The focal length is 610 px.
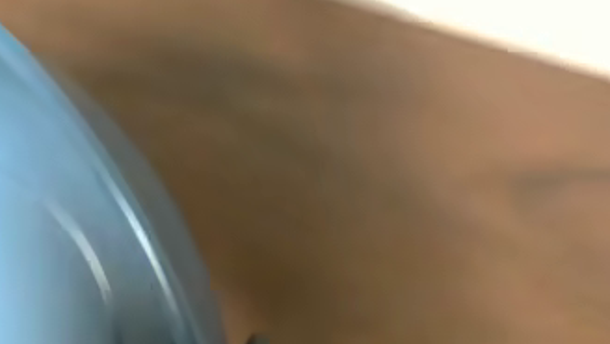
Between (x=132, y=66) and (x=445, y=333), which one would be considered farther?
(x=132, y=66)

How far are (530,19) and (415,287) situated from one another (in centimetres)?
18.1

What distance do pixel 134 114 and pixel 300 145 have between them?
10.3 centimetres

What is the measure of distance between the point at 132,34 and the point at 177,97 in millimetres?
58

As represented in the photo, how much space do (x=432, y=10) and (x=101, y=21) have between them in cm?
21.8

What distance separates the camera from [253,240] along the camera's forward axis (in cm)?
33.8

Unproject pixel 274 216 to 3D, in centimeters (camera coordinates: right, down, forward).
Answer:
(-1.9, 2.5, 34.5)

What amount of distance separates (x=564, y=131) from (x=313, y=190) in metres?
0.162

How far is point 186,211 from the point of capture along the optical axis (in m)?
0.339

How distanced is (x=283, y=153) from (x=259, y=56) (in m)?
0.071

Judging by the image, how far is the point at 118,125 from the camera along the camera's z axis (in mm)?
355

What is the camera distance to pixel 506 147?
1.264ft

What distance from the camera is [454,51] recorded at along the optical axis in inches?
16.21

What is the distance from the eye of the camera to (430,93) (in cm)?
39.5

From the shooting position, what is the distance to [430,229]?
0.356m

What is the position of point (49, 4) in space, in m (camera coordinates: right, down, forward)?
(-0.174, -0.114, 0.386)

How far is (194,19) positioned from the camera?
396mm

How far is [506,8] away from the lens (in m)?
0.388

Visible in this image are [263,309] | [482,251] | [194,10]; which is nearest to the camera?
[263,309]

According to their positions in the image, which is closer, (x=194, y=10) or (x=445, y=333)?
(x=445, y=333)

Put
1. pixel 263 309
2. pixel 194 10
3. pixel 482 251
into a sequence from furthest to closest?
pixel 194 10, pixel 482 251, pixel 263 309

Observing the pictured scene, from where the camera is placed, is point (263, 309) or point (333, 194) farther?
point (333, 194)

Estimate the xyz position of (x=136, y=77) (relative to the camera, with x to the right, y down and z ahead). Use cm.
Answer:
(-10.7, -6.0, 37.1)
